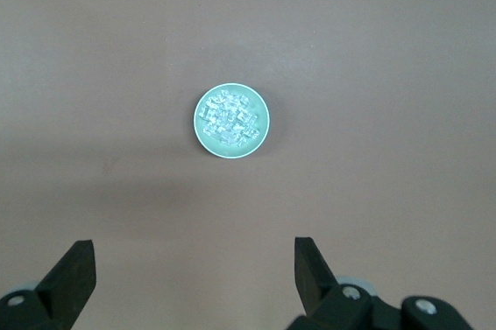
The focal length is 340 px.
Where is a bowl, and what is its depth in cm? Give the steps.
Position in the image: (257, 107)
Edge pixels: (194, 120), (269, 120)
Size in the image = 269 − 194 = 75 px
True size ≈ 13.8 cm
Distance from the camera = focal length × true size ÷ size in the image = 340 × 13.8 ÷ 75 = 62.6 cm
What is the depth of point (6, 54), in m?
0.646
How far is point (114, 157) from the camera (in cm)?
66.3
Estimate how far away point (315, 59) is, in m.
0.644
